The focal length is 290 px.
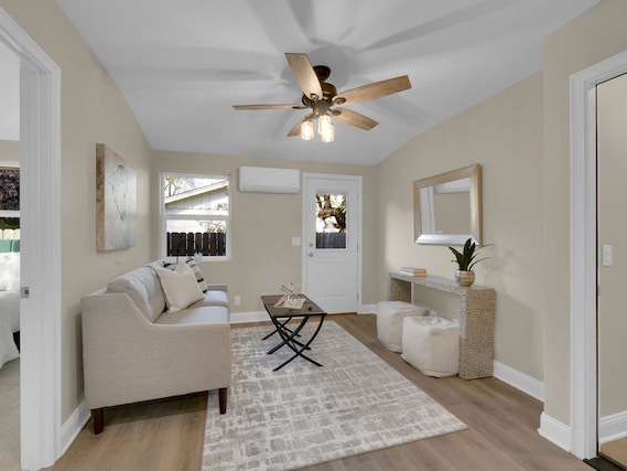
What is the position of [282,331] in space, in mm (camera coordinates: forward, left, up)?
(2824, 313, -947)

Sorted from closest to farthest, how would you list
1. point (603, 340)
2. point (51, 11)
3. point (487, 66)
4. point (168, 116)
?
point (51, 11)
point (603, 340)
point (487, 66)
point (168, 116)

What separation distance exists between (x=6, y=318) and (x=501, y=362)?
4.29 metres

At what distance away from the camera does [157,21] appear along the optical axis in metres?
1.70

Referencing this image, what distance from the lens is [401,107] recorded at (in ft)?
9.62

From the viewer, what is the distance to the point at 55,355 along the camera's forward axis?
4.74 ft

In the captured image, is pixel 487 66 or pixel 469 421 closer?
pixel 469 421

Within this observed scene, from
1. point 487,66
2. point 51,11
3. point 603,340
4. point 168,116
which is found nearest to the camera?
point 51,11

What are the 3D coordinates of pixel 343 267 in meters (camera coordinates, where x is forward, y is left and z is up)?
(4.37, -0.44, -0.48)

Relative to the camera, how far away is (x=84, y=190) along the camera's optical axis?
5.85 feet

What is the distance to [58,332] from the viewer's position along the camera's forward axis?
146cm

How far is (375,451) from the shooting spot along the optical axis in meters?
1.59

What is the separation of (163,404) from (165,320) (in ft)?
1.89

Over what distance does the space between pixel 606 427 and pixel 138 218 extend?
398 cm

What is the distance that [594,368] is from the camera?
161cm

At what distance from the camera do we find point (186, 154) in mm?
3731

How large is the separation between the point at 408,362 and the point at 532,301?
1.12m

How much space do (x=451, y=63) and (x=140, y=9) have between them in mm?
2123

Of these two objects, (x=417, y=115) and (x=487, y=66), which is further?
(x=417, y=115)

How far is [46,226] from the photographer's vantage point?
4.61 ft

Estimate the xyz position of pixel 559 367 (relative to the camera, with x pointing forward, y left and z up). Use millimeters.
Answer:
(1739, -1421, -769)

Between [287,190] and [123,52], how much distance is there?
2.33 meters

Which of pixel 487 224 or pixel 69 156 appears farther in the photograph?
pixel 487 224
